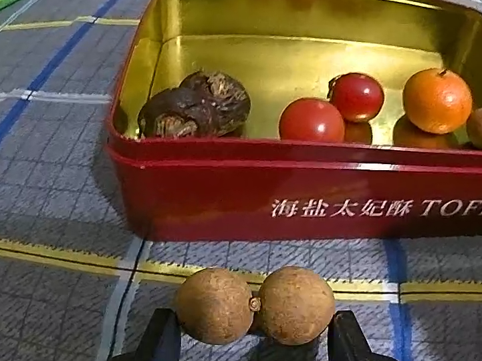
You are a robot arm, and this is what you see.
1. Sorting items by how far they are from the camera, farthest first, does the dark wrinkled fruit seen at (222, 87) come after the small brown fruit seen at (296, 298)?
no
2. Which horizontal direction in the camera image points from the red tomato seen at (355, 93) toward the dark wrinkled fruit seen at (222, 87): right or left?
left
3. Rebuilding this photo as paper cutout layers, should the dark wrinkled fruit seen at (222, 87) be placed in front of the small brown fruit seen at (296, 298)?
no
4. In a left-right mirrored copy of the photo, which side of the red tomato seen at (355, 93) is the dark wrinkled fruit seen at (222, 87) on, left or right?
right
